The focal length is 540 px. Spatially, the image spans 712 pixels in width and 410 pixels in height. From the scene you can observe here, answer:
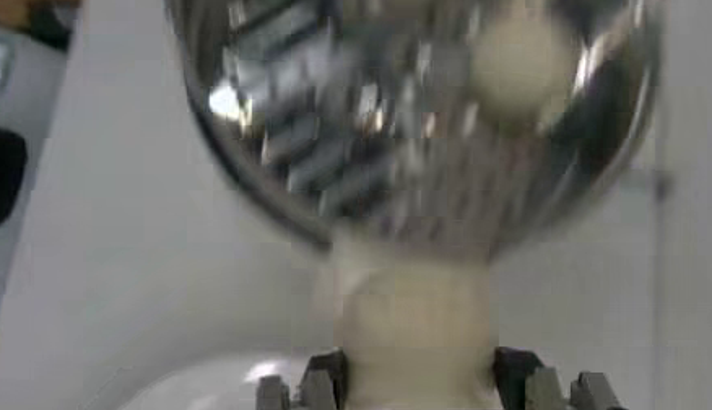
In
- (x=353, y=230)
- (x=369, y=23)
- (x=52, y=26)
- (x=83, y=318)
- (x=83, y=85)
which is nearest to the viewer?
(x=353, y=230)

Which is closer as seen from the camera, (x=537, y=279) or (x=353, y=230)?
(x=353, y=230)

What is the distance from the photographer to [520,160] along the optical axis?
1.217ft

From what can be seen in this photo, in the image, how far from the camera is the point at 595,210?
0.536m

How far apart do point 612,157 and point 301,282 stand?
28.2 cm

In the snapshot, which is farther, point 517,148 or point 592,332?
point 592,332

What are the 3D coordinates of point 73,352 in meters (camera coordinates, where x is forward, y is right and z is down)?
(0.444, -0.227, 0.119)

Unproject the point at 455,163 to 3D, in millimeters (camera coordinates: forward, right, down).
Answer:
(367, 69, -28)

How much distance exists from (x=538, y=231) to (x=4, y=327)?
420 millimetres

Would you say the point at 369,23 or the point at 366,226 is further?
the point at 369,23

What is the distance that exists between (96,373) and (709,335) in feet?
1.760

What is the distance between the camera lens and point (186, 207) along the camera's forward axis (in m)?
0.485

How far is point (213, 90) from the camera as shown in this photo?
1.164ft

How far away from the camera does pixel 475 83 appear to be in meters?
0.370

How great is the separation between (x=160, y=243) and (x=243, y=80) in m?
0.187

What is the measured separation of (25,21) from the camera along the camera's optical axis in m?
1.268

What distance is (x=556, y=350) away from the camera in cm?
49.5

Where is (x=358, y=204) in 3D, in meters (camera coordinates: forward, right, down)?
(0.350, 0.002, 0.000)

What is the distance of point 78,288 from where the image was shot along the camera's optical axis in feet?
1.498

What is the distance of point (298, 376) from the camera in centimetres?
43.6

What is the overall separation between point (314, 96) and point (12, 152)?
796 mm

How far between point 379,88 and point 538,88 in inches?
4.16

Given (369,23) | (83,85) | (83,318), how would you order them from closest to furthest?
(369,23) < (83,318) < (83,85)
